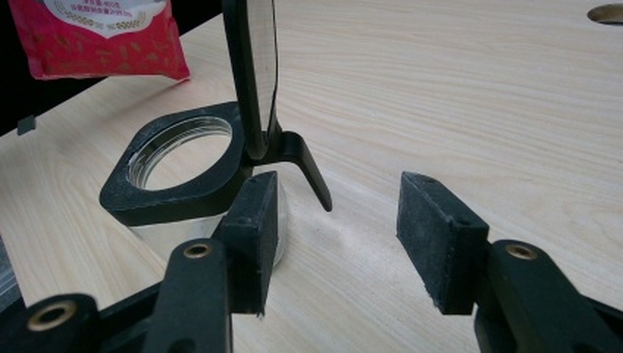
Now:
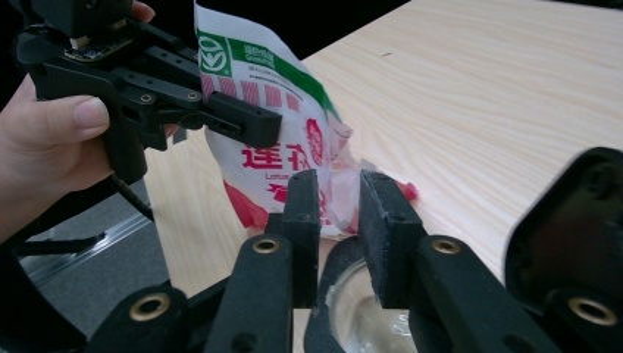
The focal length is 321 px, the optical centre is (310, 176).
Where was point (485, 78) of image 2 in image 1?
[318, 32]
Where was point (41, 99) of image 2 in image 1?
out of view
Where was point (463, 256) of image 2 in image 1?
on the gripper
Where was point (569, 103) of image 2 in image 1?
[377, 37]
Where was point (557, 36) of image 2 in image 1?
out of view
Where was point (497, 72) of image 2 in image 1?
[328, 27]
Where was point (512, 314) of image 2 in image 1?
on the gripper
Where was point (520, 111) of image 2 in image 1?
[343, 48]
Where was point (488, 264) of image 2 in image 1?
[314, 152]
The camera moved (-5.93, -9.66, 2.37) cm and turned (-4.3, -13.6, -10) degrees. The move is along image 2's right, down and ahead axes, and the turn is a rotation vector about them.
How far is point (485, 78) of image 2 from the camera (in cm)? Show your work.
Same point in image 1: (318, 32)
Lens distortion: small
Corrected for the turn = (318, 32) rotated by (4.3, 13.6, 10) degrees = (427, 5)
Parallax in y = 5 - 78 = -73 px
Pixels from centre = 5 - 176 = -171 px
Depth = (focal length * move down - pixels from centre * move ahead) / parallax = (321 * (-9.66) - (-171) * 2.37) / (-73) = (-3100.86 - (-405.27)) / (-73) = -2695.59 / (-73) = 36.9 cm
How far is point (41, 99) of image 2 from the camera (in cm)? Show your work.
Same point in image 1: out of view, so can't triangulate
Depth ~ 16.6 cm
